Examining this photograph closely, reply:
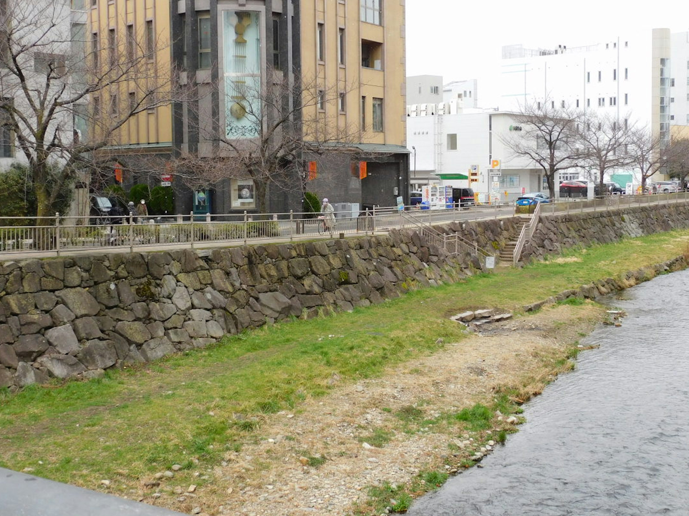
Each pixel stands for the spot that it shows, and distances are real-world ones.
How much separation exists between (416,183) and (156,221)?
4982 centimetres

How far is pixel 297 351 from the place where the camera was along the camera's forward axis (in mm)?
19999

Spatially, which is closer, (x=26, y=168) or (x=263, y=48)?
(x=26, y=168)

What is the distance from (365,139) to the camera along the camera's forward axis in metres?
48.5

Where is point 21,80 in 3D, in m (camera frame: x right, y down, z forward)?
(-8.40, -4.63, 20.15)

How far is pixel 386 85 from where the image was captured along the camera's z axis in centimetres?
5002

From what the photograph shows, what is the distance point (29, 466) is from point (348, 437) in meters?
5.65

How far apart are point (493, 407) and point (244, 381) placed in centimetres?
550

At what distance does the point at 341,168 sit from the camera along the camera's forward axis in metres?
46.3

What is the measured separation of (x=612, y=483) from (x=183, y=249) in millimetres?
13086

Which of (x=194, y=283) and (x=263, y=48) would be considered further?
(x=263, y=48)

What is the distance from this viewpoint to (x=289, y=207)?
42556 mm

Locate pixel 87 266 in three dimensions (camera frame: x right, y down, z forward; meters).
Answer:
(-6.23, 0.21, 18.92)

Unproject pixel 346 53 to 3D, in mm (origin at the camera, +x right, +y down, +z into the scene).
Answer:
(147, -12352, 46918)

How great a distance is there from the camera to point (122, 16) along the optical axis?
45195mm

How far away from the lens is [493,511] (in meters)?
12.2

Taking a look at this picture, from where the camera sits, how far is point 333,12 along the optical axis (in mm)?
45859

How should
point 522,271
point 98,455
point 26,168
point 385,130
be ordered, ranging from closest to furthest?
1. point 98,455
2. point 26,168
3. point 522,271
4. point 385,130

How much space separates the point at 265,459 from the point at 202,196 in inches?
1223

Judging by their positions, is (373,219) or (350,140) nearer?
(373,219)

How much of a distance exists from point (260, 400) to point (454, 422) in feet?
13.1

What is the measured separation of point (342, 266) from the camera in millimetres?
27577

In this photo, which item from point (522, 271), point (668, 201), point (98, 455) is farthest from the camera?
point (668, 201)
